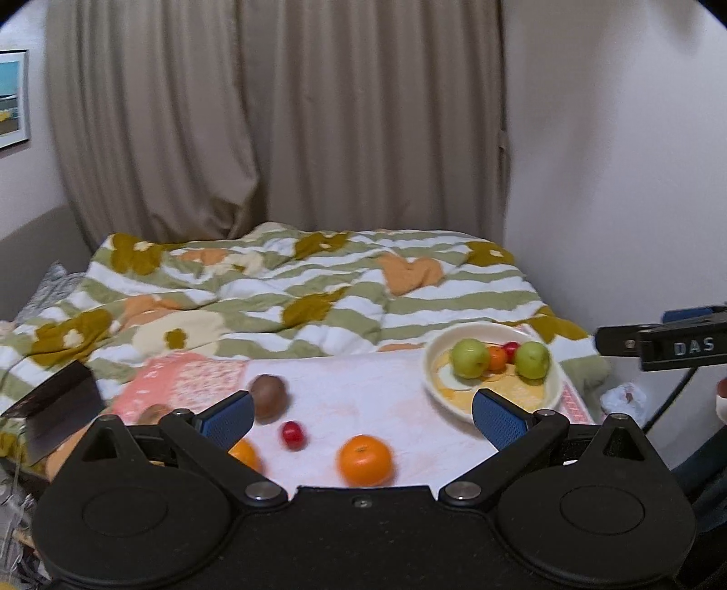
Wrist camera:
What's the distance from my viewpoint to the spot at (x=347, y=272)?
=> Approximately 110.6 cm.
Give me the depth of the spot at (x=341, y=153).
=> Approximately 136.2 cm.
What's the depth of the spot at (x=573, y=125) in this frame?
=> Approximately 79.7 cm.
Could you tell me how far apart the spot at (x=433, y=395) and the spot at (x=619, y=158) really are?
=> Approximately 82.9 cm.
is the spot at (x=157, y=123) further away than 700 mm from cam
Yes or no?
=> Yes.
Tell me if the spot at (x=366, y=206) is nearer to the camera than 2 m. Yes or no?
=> Yes.
